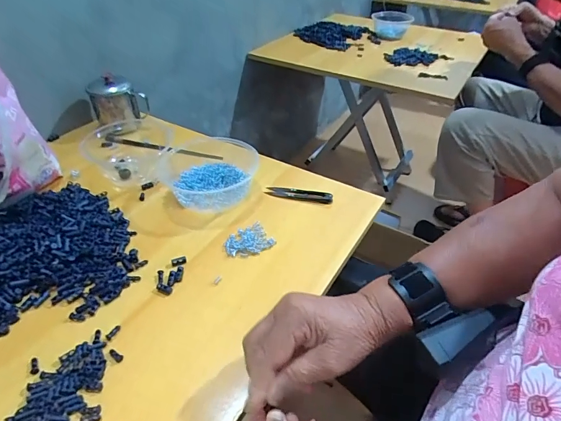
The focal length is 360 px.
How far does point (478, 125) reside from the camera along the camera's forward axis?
81.6 cm

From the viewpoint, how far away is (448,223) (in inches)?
49.63

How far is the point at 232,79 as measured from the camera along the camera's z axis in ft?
3.428

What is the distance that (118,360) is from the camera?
1.185 feet

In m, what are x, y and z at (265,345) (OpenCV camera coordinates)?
(-0.012, 0.110, 0.297)

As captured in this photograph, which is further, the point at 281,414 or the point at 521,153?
the point at 521,153

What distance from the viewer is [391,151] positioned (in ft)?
5.060

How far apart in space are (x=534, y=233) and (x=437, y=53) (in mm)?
975

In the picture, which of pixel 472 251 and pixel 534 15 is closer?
pixel 472 251

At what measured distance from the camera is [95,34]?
2.264ft

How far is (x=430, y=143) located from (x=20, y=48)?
152.8 centimetres

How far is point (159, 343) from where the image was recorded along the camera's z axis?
37.5 cm

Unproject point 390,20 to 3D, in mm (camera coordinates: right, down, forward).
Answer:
(379, -658, 1260)

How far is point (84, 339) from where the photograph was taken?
37.5 cm

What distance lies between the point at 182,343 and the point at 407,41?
1.295 meters

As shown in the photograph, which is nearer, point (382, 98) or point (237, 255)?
point (237, 255)

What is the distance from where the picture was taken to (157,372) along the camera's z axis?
35.1 cm

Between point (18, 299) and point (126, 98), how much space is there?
0.404 m

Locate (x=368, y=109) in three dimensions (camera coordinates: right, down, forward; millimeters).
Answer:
(314, -360, 1301)

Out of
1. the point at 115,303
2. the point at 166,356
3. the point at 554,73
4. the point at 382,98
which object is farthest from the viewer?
the point at 382,98

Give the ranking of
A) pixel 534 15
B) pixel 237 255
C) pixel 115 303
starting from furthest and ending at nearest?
pixel 534 15 > pixel 237 255 > pixel 115 303

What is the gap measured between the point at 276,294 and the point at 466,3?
6.000 ft

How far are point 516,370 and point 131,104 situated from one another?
2.255 feet
